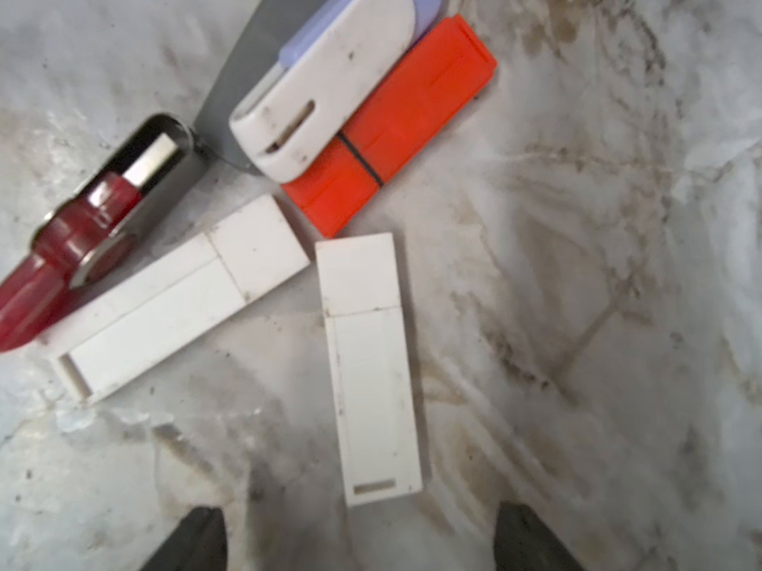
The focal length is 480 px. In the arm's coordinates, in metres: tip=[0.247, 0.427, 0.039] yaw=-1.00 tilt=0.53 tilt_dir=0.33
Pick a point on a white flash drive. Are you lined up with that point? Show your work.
White flash drive: pixel (374, 366)
Going straight down, the gripper lands at: (359, 503)
Error right in the image: about 0.003 m
Error up in the image: about 0.028 m
Image right, in the arm's axes = (cos(yaw), sin(yaw)) = (cos(-1.00), sin(-1.00)) = (0.540, -0.841)
Image up, in the arm's axes = (-sin(yaw), cos(yaw)) = (0.841, 0.540)
Move = error right * image right + error up * image up = 0.003 * (0.540, -0.841) + 0.028 * (0.841, 0.540) = (0.025, 0.013) m
Goal = tip + move = (0.247, 0.427) + (0.025, 0.013) = (0.272, 0.440) m
Distance to move = sqrt(0.025^2 + 0.013^2) = 0.028 m
Lined up (within 0.02 m)? 0.028 >= 0.02, so no
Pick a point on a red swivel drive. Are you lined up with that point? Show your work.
Red swivel drive: pixel (76, 256)
Going straight down, the gripper lands at: (359, 503)
Error right in the image: about -0.056 m
Error up in the image: about 0.049 m
Image right, in the arm's axes = (cos(yaw), sin(yaw)) = (cos(-1.00), sin(-1.00)) = (0.540, -0.841)
Image up, in the arm's axes = (-sin(yaw), cos(yaw)) = (0.841, 0.540)
Move = error right * image right + error up * image up = -0.056 * (0.540, -0.841) + 0.049 * (0.841, 0.540) = (0.011, 0.074) m
Goal = tip + move = (0.247, 0.427) + (0.011, 0.074) = (0.258, 0.501) m
Distance to move = sqrt(0.011^2 + 0.074^2) = 0.075 m
Lined up (within 0.02 m)? 0.075 >= 0.02, so no
